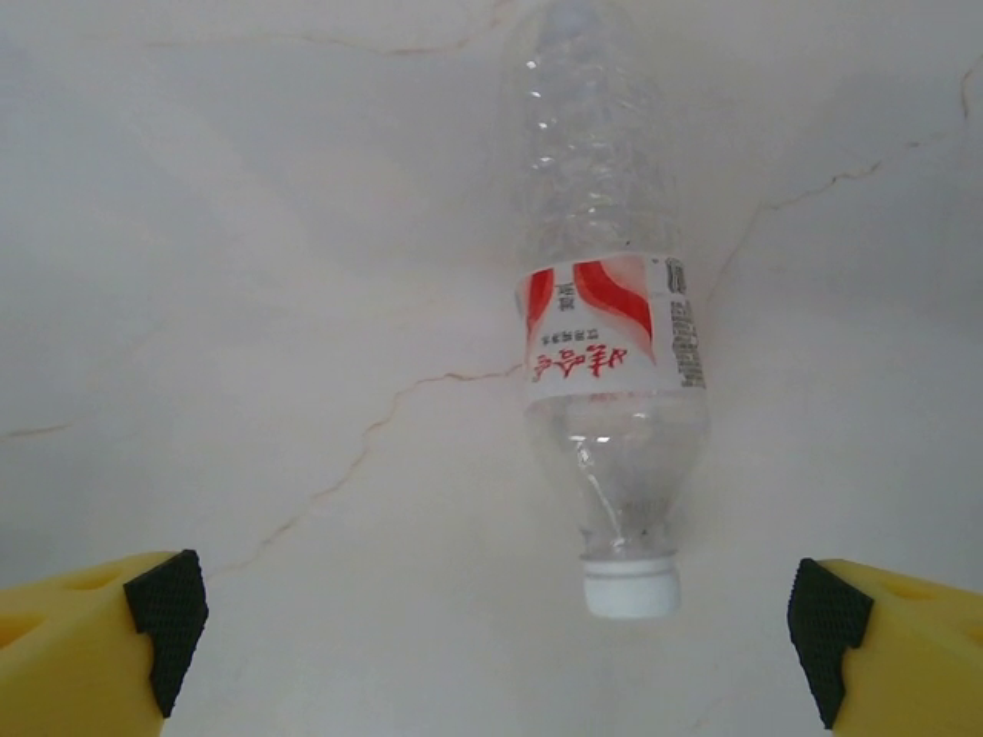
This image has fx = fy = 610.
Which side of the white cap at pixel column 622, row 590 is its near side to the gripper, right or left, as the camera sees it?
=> left
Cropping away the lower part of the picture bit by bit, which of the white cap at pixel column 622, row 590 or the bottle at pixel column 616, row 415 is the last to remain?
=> the bottle
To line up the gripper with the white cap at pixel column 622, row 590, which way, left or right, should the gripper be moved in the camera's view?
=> right
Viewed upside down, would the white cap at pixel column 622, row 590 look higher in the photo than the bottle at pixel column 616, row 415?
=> yes
